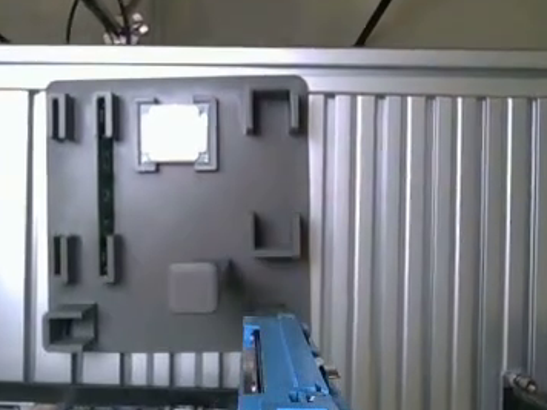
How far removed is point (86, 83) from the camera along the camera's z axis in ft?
1.558

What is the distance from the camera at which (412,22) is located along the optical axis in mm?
1338

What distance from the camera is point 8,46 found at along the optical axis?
0.480 m

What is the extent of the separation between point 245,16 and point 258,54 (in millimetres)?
889

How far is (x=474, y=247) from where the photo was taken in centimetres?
49.0

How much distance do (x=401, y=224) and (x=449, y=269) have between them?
52mm

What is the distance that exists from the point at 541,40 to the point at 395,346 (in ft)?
3.601

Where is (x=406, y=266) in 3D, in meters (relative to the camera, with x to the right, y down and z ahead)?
(0.105, 0.049, 0.487)

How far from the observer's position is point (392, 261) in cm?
48.5

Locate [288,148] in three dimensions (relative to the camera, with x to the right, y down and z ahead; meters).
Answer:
(0.011, -0.045, 0.479)

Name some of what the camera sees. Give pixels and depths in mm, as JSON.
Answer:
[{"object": "matt grey plastic tray", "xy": [174, 231], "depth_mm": 476}, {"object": "CPU chip", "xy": [174, 132], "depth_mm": 463}]

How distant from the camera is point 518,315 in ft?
1.594

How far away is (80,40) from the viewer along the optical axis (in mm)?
1297

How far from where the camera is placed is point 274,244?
0.477m

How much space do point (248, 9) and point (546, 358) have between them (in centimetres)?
103.6
